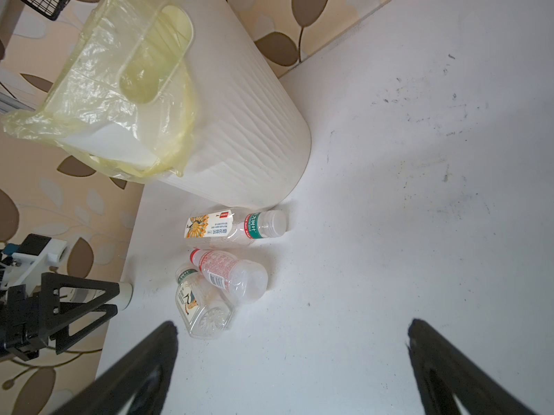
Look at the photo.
For the spot at [186, 385] and the spot at [57, 365], whose distance to the camera is larger? Answer in JSON.
Answer:
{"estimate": "spot at [57, 365]"}
For the spot at [342, 357] and the spot at [335, 147], whose distance to the camera is larger? Answer in JSON.
Answer:
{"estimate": "spot at [335, 147]"}
For the spot at [126, 126] and the spot at [224, 43], whose distance to the camera is larger? Answer in JSON.
Answer:
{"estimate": "spot at [224, 43]"}
Distance of the spot at [218, 330] from the lens, in m? No need to be exact. Answer in JSON.
Answer:
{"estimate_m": 0.38}
Quick check: how far is the spot at [186, 385] from the spot at [218, 330], in m? No need to be exact. Answer in JSON.
Answer:
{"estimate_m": 0.12}
